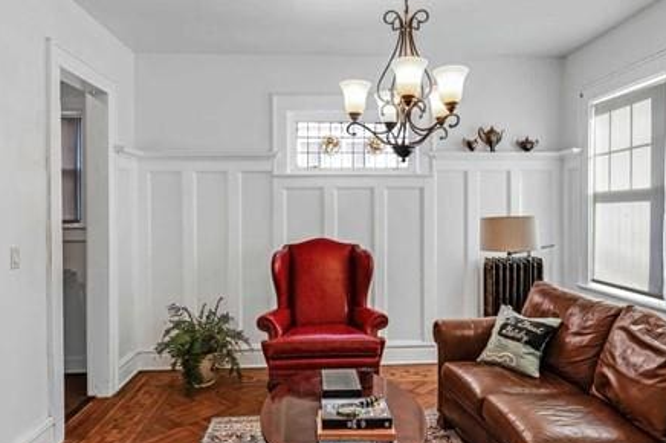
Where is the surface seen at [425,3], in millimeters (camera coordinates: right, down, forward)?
(633, -1486, 3678)

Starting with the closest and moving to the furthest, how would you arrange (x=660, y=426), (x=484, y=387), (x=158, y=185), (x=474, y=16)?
(x=660, y=426) < (x=484, y=387) < (x=474, y=16) < (x=158, y=185)

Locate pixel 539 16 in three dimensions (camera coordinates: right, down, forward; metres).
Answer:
(1.51, -1.50, 3.91)

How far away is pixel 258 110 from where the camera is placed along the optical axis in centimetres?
484

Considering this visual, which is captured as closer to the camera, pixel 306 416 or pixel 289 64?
pixel 306 416

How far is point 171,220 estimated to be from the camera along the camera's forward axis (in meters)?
4.74

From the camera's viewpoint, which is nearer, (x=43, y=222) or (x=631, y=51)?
(x=43, y=222)

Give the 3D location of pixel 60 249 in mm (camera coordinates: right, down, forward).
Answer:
(-1673, 175, 3313)

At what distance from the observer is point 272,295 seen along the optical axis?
15.6 ft

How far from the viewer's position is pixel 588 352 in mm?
2783

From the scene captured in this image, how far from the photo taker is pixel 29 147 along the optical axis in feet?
9.78

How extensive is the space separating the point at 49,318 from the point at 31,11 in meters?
1.75

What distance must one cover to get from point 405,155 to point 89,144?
261 cm

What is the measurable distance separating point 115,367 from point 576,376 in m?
3.25

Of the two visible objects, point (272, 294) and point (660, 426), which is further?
point (272, 294)

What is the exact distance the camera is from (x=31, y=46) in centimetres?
302

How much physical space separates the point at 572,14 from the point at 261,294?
3.30 meters

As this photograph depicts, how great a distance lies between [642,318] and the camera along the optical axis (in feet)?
8.33

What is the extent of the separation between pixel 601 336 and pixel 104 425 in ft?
10.1

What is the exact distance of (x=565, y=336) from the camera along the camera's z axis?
2.98 m

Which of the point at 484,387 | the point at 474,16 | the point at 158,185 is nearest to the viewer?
the point at 484,387

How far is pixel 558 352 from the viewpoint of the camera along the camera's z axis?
299 cm

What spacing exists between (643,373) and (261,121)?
3.57 meters
